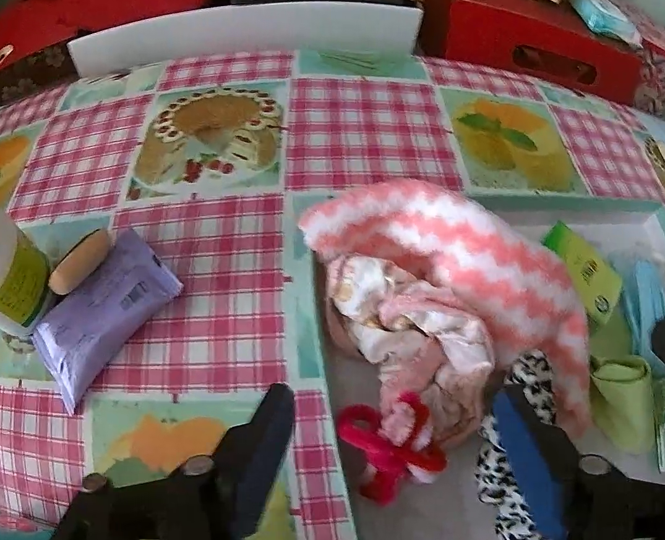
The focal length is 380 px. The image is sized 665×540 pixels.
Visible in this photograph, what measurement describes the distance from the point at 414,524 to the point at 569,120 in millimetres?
375

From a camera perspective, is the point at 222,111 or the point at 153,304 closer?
the point at 153,304

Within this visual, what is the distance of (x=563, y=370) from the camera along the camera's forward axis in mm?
161

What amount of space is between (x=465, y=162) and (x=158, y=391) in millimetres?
257

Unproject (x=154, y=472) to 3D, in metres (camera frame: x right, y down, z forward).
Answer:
(-0.098, 0.102, 0.163)

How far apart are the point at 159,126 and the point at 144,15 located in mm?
186

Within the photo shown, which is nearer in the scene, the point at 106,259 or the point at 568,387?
the point at 568,387

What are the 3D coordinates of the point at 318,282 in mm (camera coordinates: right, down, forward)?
(-7, 6, 183)

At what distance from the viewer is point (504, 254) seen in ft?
0.487

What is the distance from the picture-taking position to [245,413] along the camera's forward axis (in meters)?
0.181

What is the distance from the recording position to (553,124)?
0.300m

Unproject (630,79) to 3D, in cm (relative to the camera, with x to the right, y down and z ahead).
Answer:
(43.7, -30.9, 39.3)

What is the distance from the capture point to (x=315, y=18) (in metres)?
0.335

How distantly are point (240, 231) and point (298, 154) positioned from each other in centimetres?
7.1

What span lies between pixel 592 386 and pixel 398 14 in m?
0.385

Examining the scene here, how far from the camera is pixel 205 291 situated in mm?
212

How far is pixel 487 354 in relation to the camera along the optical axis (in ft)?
0.487

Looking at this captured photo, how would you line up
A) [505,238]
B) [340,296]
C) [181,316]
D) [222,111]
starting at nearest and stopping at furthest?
[505,238], [340,296], [181,316], [222,111]

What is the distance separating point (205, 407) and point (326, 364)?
0.072 m

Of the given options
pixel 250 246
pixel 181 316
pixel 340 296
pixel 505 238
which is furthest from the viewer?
pixel 250 246

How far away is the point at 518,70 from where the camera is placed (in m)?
0.402

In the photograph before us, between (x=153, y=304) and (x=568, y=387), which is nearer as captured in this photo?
(x=568, y=387)

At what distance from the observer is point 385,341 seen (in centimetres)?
16.9
